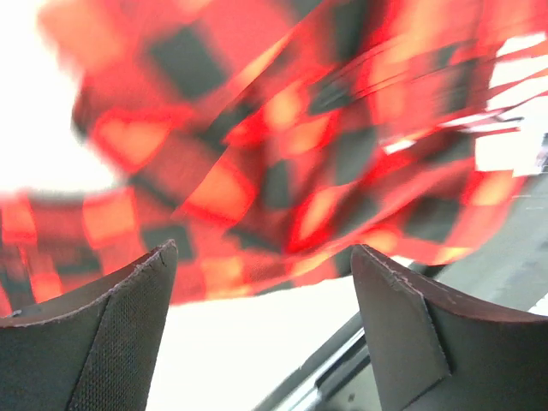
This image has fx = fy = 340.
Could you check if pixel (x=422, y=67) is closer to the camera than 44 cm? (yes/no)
Yes
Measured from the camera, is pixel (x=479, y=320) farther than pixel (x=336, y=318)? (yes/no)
No
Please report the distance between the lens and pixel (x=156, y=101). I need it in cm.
21.0 cm
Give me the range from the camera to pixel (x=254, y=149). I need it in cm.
23.0 cm
